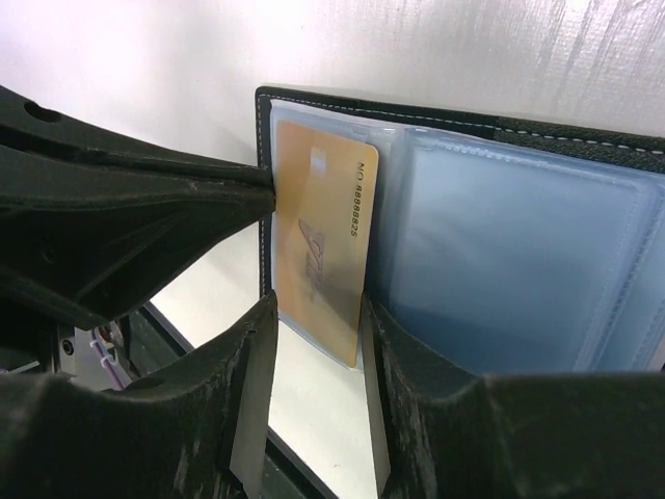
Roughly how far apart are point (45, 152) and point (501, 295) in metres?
0.138

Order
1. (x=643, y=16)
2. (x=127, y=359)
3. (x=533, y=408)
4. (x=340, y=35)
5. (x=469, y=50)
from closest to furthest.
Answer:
1. (x=533, y=408)
2. (x=643, y=16)
3. (x=469, y=50)
4. (x=340, y=35)
5. (x=127, y=359)

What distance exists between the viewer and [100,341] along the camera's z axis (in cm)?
51.9

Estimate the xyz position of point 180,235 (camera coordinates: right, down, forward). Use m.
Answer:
(-0.059, -0.006, 0.155)

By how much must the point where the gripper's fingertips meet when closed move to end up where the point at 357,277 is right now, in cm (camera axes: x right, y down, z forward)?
(1.4, -1.1, -0.5)

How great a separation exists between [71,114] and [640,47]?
389 mm

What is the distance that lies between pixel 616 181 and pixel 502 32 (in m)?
0.044

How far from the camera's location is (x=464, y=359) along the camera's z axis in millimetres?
128

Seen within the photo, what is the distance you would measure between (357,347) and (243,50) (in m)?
0.127

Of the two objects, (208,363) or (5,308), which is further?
(5,308)

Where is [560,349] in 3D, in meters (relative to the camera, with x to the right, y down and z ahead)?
(0.059, 0.026, 0.106)

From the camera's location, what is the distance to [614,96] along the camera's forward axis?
85 mm

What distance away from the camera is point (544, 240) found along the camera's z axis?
0.102m

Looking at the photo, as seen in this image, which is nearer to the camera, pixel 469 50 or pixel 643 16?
pixel 643 16

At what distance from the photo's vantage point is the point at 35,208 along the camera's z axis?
0.105m

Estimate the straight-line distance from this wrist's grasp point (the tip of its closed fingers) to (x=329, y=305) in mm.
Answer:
11

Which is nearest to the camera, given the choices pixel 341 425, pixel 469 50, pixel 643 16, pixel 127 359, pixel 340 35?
pixel 643 16

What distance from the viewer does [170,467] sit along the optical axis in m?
0.058

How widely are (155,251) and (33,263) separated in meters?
0.040

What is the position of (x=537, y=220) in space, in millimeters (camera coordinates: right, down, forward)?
(51, -8, 102)

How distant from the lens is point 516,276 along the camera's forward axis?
0.109 metres

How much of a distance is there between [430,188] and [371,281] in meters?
0.043

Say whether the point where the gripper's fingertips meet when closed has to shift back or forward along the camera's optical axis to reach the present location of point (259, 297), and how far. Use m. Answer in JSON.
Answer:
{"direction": "forward", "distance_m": 0.061}

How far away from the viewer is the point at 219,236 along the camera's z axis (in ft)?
0.540

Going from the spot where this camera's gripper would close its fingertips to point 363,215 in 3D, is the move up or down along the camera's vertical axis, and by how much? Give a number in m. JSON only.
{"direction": "up", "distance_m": 0.032}

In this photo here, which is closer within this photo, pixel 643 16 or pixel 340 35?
pixel 643 16

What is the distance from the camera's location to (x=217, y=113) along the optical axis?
0.620ft
